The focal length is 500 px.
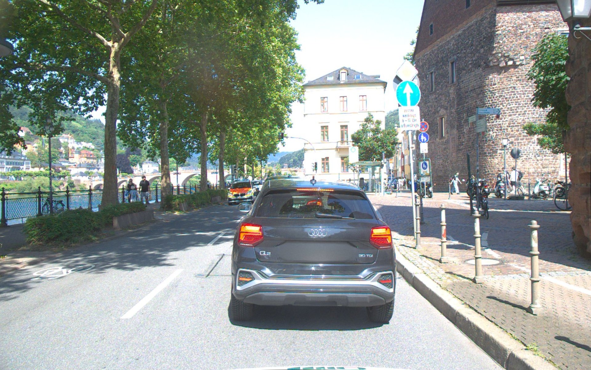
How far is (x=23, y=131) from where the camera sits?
63.9 ft

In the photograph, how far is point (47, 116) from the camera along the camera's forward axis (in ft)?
70.2

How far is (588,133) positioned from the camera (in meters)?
7.36

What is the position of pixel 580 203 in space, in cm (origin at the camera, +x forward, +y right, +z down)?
(777, 438, 32)

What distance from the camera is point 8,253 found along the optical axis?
1129cm

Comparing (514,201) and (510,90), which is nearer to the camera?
(514,201)

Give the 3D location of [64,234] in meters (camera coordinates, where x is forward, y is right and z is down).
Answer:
(12.58, -5.98, 1.27)

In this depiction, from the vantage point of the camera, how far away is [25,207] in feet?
60.7

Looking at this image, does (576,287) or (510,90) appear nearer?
(576,287)

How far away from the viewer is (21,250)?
11635 mm

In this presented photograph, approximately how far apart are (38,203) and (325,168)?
169ft

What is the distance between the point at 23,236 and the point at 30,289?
26.4ft

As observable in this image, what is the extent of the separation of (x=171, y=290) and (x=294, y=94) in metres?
33.1

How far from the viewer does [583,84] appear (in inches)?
295

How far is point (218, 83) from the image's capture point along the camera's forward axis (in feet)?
115

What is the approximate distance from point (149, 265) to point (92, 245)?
485 centimetres

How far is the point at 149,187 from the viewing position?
29528 mm

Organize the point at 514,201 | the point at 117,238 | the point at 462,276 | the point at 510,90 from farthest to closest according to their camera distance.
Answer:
1. the point at 510,90
2. the point at 514,201
3. the point at 117,238
4. the point at 462,276

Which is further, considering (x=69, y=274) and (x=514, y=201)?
(x=514, y=201)

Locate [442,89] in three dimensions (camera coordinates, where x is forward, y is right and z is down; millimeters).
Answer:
(48455, 13878, -8544)

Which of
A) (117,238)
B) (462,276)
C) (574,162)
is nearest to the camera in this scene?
(462,276)

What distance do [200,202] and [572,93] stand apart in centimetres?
2654

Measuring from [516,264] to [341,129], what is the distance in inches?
2442
